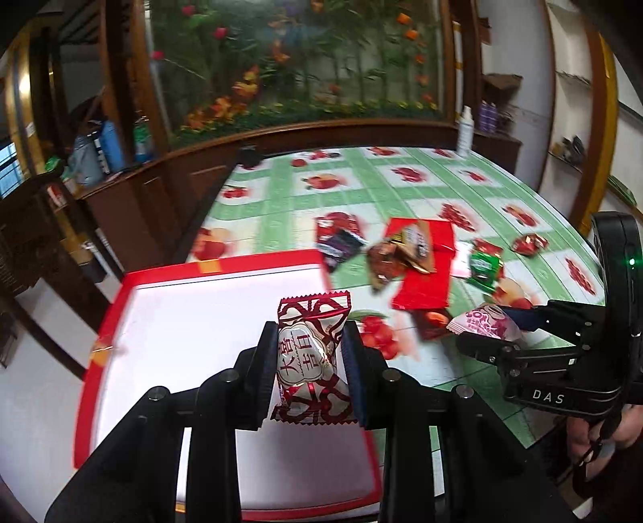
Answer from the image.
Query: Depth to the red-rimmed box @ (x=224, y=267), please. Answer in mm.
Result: Roughly 288 millimetres.
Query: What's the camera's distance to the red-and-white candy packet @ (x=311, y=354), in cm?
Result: I'd say 10.4 centimetres.
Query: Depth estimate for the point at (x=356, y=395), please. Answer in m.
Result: Roughly 0.078 metres from the viewpoint.
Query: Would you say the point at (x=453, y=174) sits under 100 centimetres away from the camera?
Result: Yes.
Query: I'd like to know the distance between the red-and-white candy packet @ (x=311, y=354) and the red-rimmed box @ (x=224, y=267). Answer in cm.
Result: Roughly 21.4 centimetres in a straight line.
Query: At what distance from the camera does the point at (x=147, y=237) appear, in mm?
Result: 1303 millimetres, roughly.
